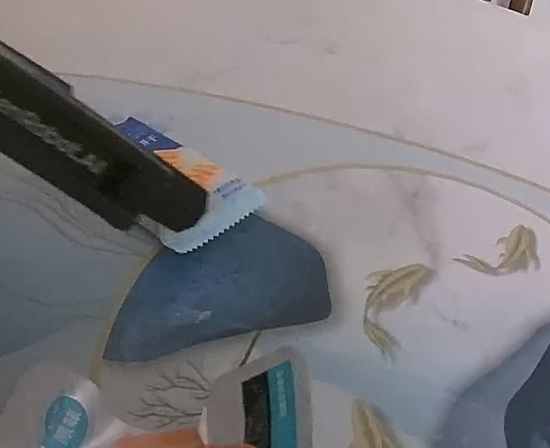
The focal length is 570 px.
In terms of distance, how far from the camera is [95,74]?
0.337 meters

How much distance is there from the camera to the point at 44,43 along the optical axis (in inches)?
14.71

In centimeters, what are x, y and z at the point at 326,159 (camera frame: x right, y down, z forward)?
(2.6, -3.2, 28.5)

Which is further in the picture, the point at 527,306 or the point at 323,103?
the point at 323,103

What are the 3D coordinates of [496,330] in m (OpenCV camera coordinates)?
(0.089, 0.038, 0.216)

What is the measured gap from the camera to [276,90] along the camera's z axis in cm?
33.3

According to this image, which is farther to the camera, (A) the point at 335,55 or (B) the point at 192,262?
(A) the point at 335,55

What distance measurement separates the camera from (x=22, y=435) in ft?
0.529

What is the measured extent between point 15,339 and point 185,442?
0.099 m

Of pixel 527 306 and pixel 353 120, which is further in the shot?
pixel 353 120

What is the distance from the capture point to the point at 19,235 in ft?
0.749

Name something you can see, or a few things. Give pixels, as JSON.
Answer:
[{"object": "packet", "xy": [217, 194]}]

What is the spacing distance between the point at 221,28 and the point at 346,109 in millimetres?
128

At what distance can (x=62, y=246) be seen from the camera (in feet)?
0.739

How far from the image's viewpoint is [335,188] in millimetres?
268

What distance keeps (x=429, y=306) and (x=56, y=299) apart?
0.144 m

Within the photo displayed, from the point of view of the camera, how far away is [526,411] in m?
0.191
